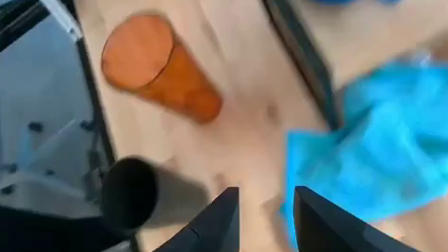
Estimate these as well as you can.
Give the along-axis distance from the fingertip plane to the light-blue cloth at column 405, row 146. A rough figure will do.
about 201 mm
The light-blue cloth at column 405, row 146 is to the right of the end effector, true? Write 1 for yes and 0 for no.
1
